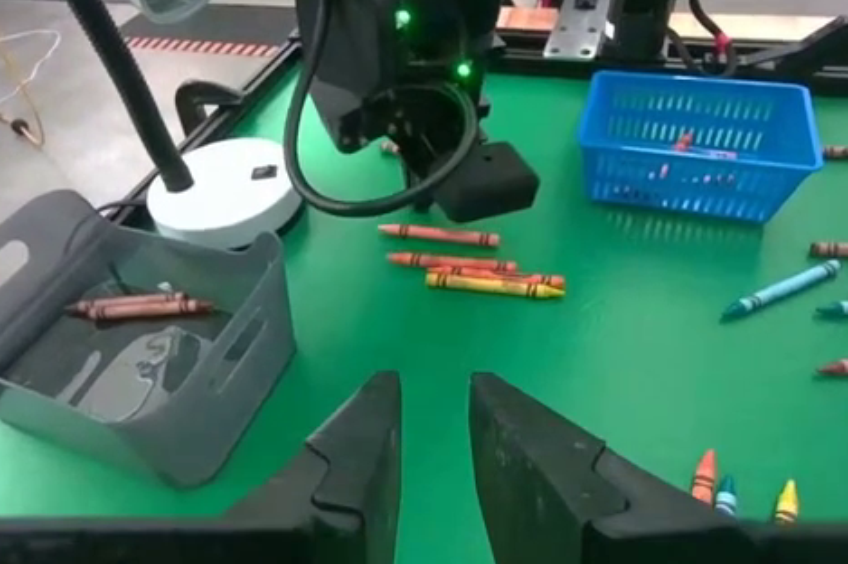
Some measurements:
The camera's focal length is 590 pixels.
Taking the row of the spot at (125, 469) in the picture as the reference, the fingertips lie above it.
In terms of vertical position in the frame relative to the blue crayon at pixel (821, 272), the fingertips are further down.
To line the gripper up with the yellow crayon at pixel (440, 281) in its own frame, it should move 1 inch right and 3 inches down.
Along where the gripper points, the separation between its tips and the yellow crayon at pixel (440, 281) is 11 inches.
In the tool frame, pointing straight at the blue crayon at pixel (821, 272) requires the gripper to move down.
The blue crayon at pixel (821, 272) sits 15 inches from the gripper's fingertips.
